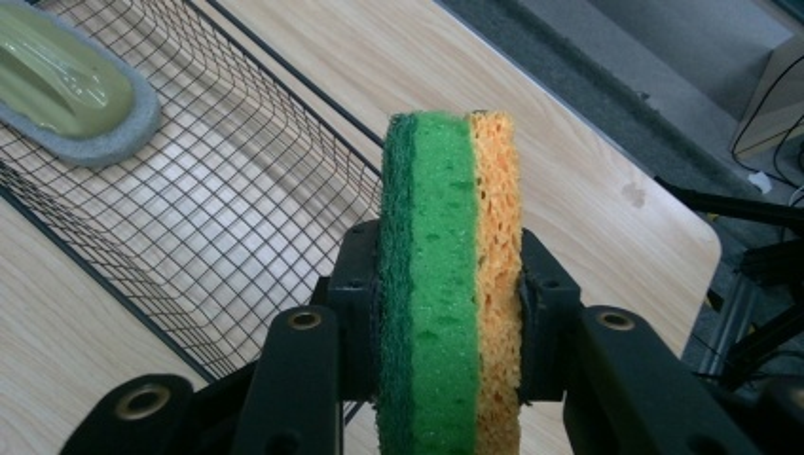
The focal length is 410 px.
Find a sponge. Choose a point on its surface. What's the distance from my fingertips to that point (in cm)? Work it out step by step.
Where the fingertips would meet: at (433, 251), depth ≈ 11.2 cm
Sponge: at (450, 226), depth ≈ 7.4 cm
Ahead = object depth - fingertip depth = 7.4 - 11.2 = -3.8 cm
Right of the fingertips ≈ 0.0 cm
Down from the fingertips ≈ -0.7 cm
Total distance = √(ahead² + right² + down²) = √((-3.8)² + 0.0² + (-0.7)²) = 3.9 cm
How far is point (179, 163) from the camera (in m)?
0.300
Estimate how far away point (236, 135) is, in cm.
31.7
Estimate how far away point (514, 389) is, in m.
0.073
